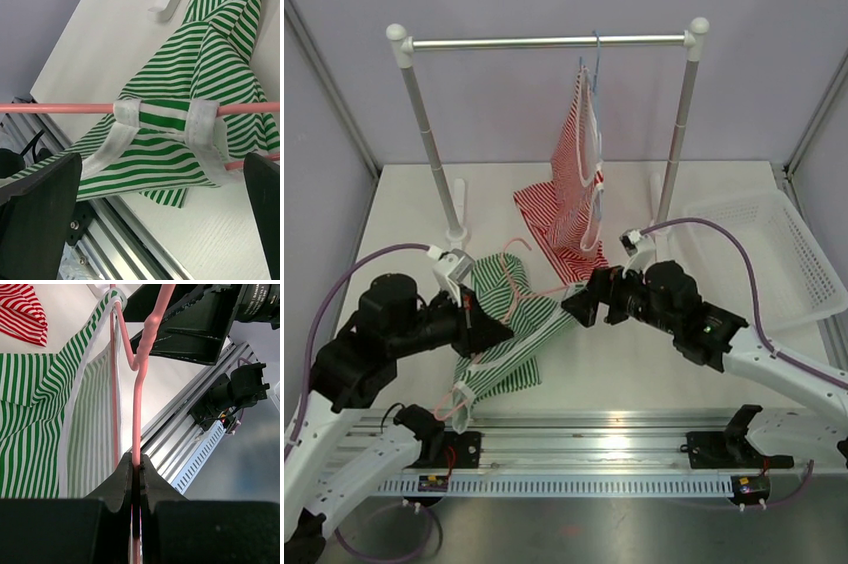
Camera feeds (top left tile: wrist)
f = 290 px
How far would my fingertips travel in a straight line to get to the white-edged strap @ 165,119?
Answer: That's about 0.027 m.
